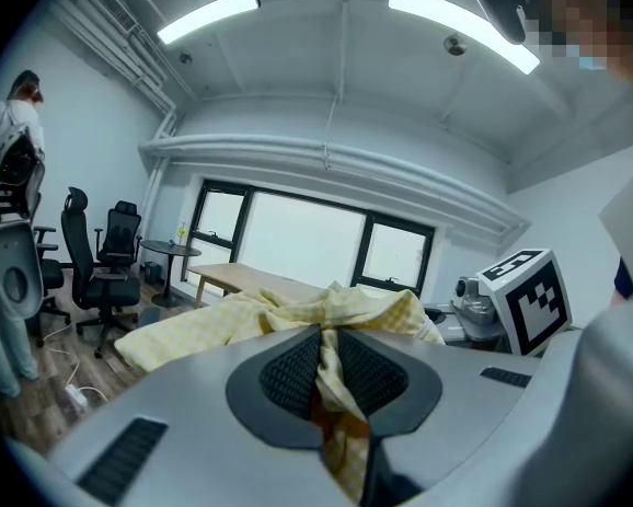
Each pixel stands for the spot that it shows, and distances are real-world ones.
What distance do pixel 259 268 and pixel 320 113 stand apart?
2392 mm

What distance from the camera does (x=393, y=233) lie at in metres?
2.190

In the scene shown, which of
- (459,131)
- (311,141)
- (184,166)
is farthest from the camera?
(184,166)

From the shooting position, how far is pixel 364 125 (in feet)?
5.886

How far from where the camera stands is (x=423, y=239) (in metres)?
2.140

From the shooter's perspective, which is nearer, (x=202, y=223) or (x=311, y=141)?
(x=311, y=141)

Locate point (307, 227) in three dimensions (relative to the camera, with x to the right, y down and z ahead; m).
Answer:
(-0.133, -0.372, 2.318)

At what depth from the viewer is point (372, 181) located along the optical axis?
1.877 metres

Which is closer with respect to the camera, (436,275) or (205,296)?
(436,275)

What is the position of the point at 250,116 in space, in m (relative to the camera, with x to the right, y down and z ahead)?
(-1.028, -2.040, 1.968)

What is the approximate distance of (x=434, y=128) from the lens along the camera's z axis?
167.6 centimetres

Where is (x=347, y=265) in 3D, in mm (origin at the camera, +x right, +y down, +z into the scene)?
(427, 167, 2241)

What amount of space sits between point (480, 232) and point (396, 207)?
1.331 metres

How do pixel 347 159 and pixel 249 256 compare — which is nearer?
pixel 347 159

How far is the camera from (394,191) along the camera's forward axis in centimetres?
185.1

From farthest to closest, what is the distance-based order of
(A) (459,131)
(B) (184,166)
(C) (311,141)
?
(B) (184,166) > (A) (459,131) > (C) (311,141)

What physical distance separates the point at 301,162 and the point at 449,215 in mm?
2004

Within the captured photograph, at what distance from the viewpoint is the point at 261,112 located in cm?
195.1

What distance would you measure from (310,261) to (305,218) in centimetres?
61.2

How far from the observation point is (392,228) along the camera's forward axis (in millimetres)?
2189

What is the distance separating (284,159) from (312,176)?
411 mm

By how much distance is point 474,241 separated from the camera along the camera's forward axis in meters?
1.727

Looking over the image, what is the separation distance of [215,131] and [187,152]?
1.755ft
